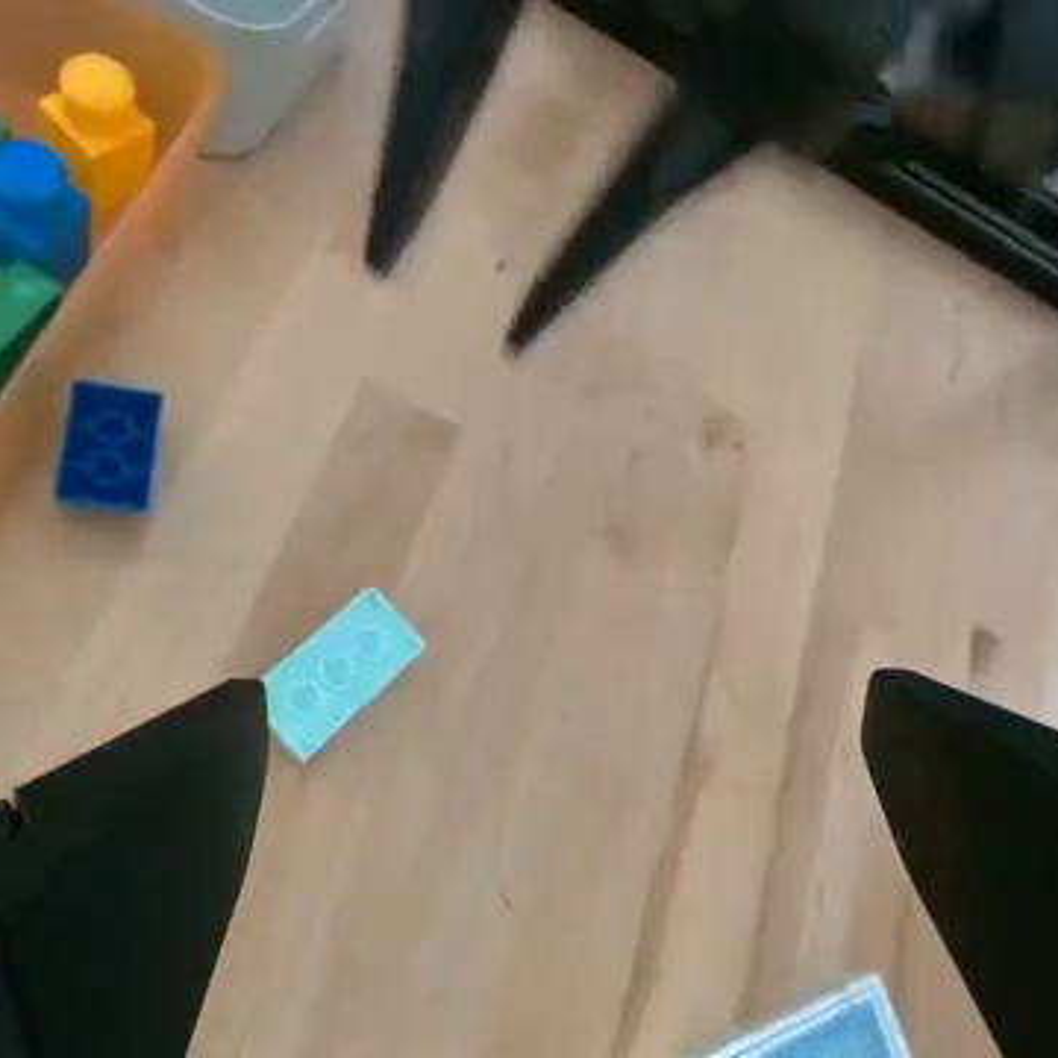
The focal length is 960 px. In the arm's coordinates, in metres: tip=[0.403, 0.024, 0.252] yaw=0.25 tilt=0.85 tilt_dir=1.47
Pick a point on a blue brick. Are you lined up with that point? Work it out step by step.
Blue brick: pixel (110, 445)
Where the gripper would land if it went straight down: (236, 888)
Error right in the image ≈ -0.063 m
Error up in the image ≈ 0.145 m
Image right, in the arm's axes = (cos(yaw), sin(yaw)) = (cos(0.25), sin(0.25)) = (0.969, 0.247)
Image up, in the arm's axes = (-sin(yaw), cos(yaw)) = (-0.247, 0.969)
Move = error right · image right + error up · image up = -0.063 · (0.969, 0.247) + 0.145 · (-0.247, 0.969) = (-0.097, 0.125) m
New position = tip + move = (0.403, 0.024) + (-0.097, 0.125) = (0.306, 0.149) m
Length of the move = √((-0.097)² + 0.125²) = 0.158 m
Lined up (within 0.02 m)? 0.158 ≥ 0.02, so no
